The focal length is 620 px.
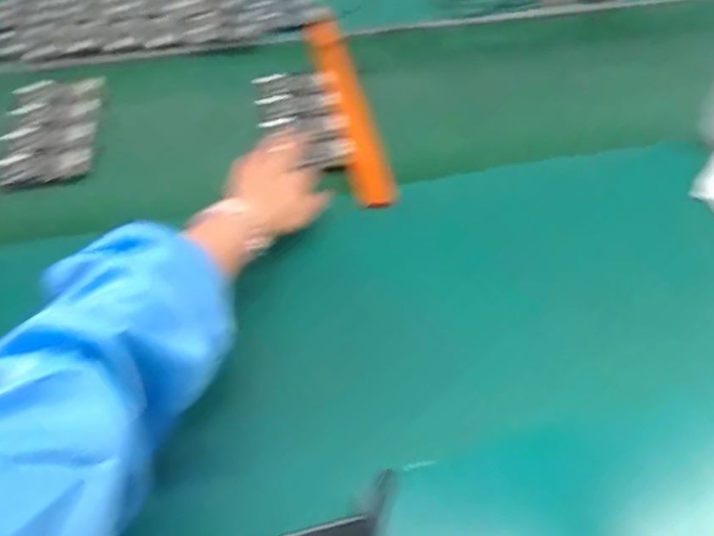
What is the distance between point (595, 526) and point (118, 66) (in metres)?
0.850

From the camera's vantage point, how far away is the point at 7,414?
0.312 m

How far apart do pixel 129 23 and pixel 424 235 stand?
67.2 cm

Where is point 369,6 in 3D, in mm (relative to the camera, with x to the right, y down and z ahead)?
(22, -462, 1037)

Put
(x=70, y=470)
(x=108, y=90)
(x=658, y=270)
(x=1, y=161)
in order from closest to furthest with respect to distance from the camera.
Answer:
(x=70, y=470), (x=658, y=270), (x=1, y=161), (x=108, y=90)

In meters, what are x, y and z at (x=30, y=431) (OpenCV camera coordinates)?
(-0.160, 0.078, 0.310)

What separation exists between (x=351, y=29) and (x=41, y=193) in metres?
0.526

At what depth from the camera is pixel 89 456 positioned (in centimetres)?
31.6

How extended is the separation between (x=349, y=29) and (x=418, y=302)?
521 millimetres

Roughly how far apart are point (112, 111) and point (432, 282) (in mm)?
494

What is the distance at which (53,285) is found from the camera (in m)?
0.439

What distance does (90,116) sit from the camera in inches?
31.54

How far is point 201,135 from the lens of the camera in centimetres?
78.8

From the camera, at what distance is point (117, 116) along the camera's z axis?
31.30 inches

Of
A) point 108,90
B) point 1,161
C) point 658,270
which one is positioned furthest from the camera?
point 108,90

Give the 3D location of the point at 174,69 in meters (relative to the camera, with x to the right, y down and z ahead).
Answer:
(-0.279, -0.305, 0.909)

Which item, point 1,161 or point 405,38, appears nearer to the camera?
point 1,161

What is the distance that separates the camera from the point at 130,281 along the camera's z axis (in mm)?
422

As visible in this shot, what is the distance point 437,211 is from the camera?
64.3 centimetres

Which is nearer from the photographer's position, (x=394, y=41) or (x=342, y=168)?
(x=342, y=168)

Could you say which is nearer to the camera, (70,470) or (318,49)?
(70,470)

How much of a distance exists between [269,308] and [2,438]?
1.065ft

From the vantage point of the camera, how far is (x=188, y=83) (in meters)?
0.872
